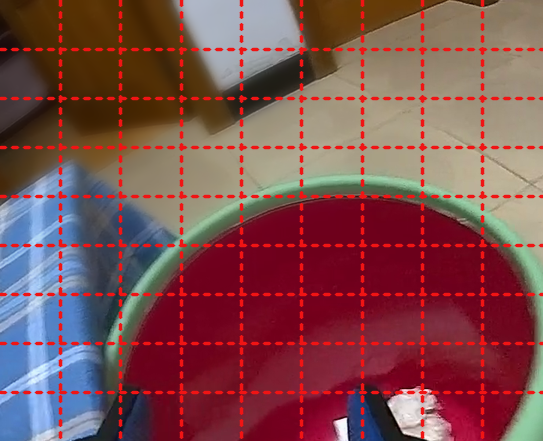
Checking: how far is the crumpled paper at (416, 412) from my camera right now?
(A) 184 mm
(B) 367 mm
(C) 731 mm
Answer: (B) 367 mm
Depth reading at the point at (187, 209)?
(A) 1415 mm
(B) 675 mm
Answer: (A) 1415 mm
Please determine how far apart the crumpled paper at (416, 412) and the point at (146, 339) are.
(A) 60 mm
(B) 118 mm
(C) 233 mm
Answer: (C) 233 mm
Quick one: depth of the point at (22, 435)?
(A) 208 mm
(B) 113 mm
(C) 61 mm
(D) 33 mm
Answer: (A) 208 mm
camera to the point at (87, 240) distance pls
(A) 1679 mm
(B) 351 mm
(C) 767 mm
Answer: (B) 351 mm
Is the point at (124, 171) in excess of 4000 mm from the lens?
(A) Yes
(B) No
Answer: (B) No
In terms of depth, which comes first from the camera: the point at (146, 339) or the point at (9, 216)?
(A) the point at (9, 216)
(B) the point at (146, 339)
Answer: (B) the point at (146, 339)
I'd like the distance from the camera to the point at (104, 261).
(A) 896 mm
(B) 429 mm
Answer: (B) 429 mm
